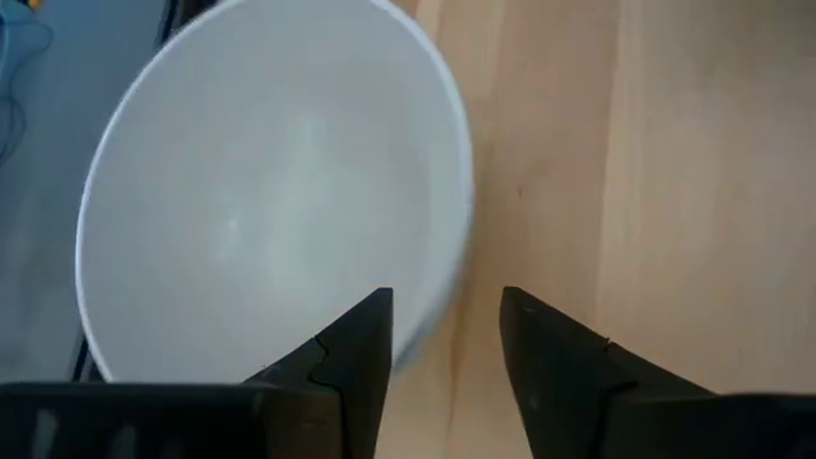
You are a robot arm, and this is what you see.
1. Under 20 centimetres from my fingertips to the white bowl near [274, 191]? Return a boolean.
true
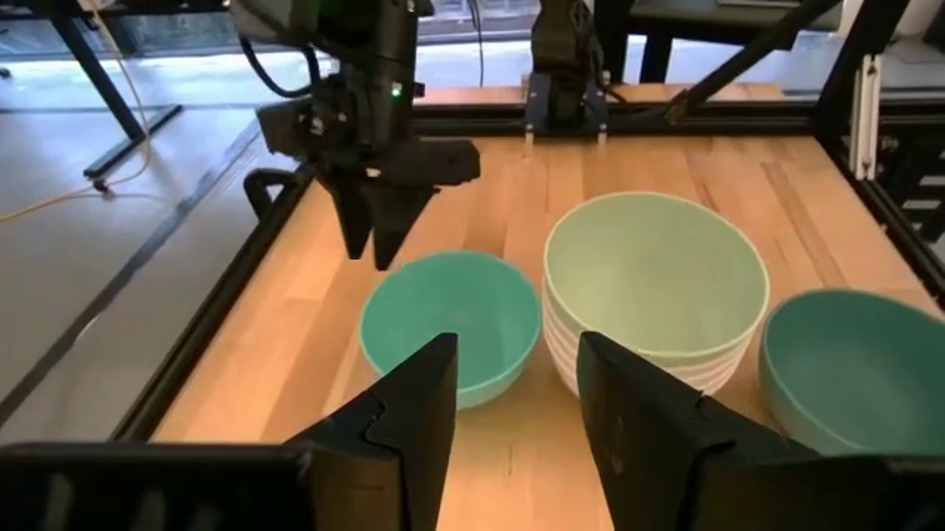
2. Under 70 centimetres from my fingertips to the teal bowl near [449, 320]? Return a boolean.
true
